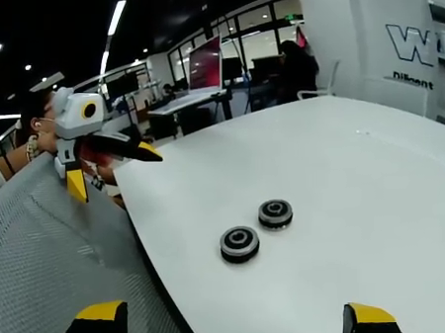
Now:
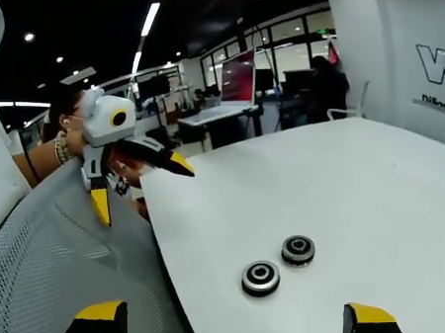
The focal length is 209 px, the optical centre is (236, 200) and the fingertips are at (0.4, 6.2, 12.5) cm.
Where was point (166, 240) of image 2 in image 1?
[141, 222]
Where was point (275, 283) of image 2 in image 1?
[254, 247]
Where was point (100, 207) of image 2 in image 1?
[77, 184]
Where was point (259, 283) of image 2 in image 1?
[238, 247]
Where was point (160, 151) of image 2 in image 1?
[128, 141]
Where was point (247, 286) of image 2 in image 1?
[226, 251]
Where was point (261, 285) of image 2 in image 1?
[240, 249]
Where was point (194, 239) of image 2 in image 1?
[168, 218]
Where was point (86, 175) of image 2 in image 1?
[60, 162]
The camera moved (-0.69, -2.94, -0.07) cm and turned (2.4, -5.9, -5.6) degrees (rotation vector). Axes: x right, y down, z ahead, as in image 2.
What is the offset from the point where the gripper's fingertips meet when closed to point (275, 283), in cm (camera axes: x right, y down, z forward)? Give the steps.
In image 1: (254, 247)
Lens distortion: too large to triangulate
Estimated depth ~ 21.2 cm
Right of the camera ~ 4.2 cm
Down from the camera ~ 9.0 cm
From the fingertips = (right, down, depth) - fingertips = (4.2, 9.0, 21.2) - (0.4, 6.2, 12.5) = (3.8, 2.8, 8.7) cm
Between the fingers? no
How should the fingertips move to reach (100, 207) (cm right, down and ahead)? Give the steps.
In image 1: (77, 184)
Lens distortion: too large to triangulate
Estimated depth ~ 21.4 cm
Right of the camera ~ -16.4 cm
Down from the camera ~ 0.8 cm
From the fingertips = (right, down, depth) - fingertips = (-16.4, 0.8, 21.4) - (0.4, 6.2, 12.5) = (-16.8, -5.4, 8.9) cm
Between the fingers? no
